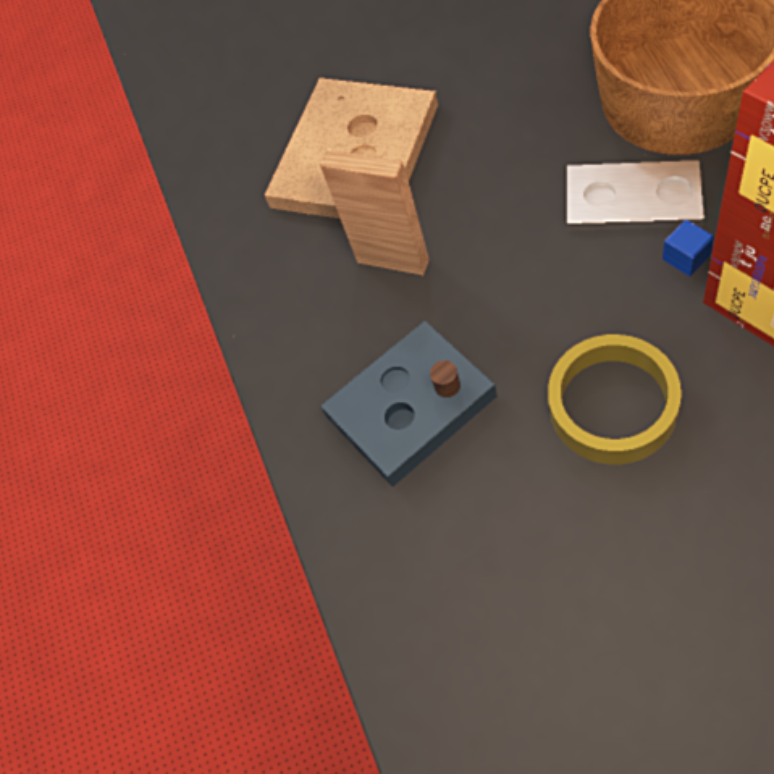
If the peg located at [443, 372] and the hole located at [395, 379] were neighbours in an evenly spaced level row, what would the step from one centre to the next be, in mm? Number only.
40

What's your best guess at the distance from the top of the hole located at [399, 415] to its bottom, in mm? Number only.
12

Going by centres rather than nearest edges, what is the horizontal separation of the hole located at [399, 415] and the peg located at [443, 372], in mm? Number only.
42

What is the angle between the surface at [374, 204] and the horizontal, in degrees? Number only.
90

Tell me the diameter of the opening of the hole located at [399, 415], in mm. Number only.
22

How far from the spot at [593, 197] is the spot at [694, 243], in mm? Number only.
102

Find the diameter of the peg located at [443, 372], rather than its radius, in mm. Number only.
20

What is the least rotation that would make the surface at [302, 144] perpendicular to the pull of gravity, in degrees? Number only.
0

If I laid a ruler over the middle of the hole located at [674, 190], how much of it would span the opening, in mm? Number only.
30

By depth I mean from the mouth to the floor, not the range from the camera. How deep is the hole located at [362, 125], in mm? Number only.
10

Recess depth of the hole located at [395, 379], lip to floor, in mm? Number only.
5

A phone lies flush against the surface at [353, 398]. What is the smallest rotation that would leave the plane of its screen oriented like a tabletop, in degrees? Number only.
0

